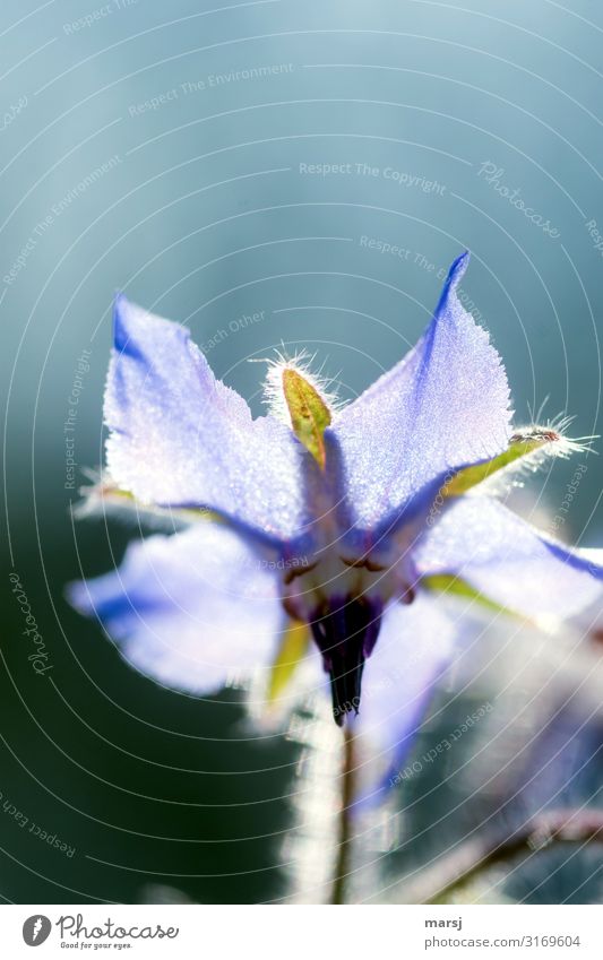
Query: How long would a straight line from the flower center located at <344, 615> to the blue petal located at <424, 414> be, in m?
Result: 0.010 m
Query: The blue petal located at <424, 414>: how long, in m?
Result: 0.014 m
